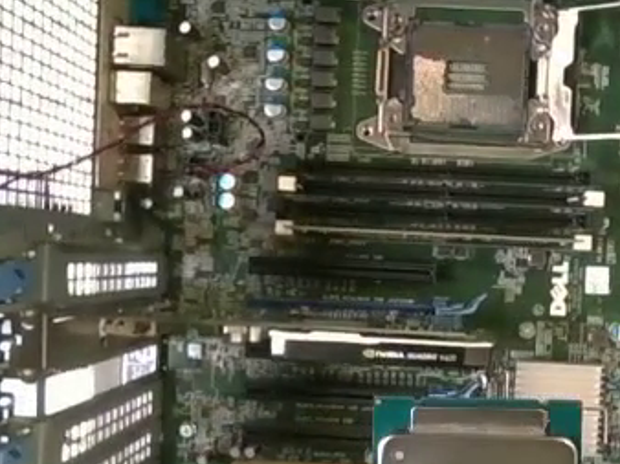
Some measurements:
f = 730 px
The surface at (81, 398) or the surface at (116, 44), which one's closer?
The surface at (81, 398) is nearer the lens.
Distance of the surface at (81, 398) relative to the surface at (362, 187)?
About 15.4 cm, straight-line.
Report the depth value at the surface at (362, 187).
Roughly 35.1 cm from the viewpoint.
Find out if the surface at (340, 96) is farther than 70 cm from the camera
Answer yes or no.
no
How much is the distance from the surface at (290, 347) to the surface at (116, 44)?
It comes to 16.2 cm.
